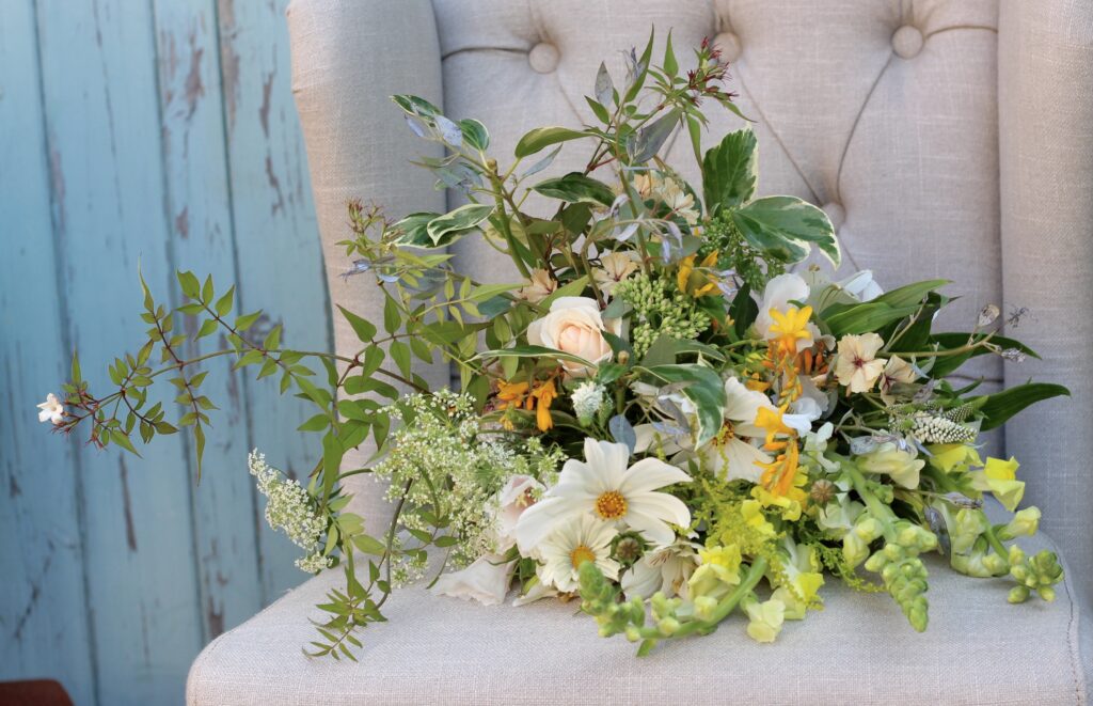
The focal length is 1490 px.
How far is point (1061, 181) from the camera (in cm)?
95.8
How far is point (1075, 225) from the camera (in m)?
0.966
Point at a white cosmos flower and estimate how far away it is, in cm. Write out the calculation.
Location: (607, 498)
Endpoints: (520, 515), (688, 480)
Span in pixels = √((688 − 520)² + (515 − 480)²) = 172 px
Physical span ≈ 8.6 cm
Distance from the camera = focal length × physical span / span in pixels = 1490 × 8.6 / 172 = 74.5 cm
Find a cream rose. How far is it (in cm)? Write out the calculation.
Location: (575, 332)
Endpoints: (533, 322), (610, 345)
Span in pixels = √((610 − 533)² + (345 − 322)²) = 80 px
Physical span ≈ 4.3 cm
Distance from the camera = focal length × physical span / span in pixels = 1490 × 4.3 / 80 = 80.1 cm
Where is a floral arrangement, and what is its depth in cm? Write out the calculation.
Location: (621, 389)
Endpoints: (78, 366), (1064, 389)
Span in pixels = √((1064 − 78)² + (389 − 366)²) = 986 px
Physical span ≈ 52.8 cm
Distance from the camera = focal length × physical span / span in pixels = 1490 × 52.8 / 986 = 79.8 cm
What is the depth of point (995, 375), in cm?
104.0
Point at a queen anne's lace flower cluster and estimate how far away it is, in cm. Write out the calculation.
Location: (289, 511)
Endpoints: (254, 451), (323, 567)
Span in pixels = √((323 − 254)² + (567 − 451)²) = 135 px
Physical span ≈ 7.3 cm
Distance from the camera = focal length × physical span / span in pixels = 1490 × 7.3 / 135 = 80.6 cm
